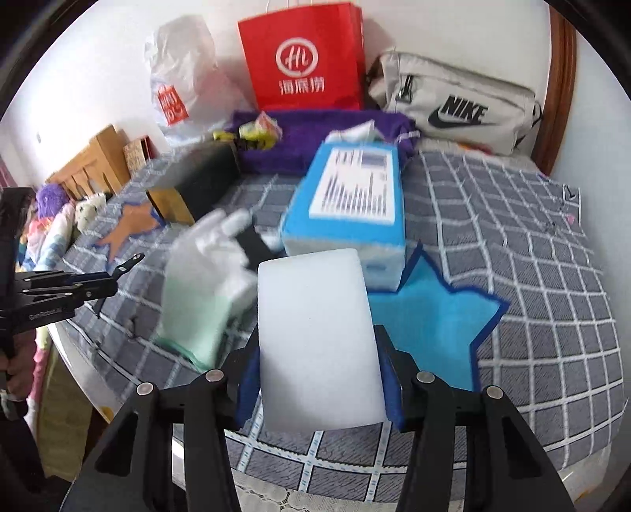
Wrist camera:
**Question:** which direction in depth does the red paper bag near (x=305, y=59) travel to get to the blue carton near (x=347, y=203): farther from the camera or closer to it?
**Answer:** Closer

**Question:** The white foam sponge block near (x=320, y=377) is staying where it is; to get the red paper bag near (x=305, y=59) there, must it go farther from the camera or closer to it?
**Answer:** Closer

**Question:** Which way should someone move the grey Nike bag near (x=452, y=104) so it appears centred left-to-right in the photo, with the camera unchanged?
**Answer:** Left

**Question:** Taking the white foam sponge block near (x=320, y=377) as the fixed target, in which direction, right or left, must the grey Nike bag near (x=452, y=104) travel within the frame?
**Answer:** Left

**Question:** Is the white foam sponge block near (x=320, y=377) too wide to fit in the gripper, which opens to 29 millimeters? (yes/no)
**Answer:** Yes

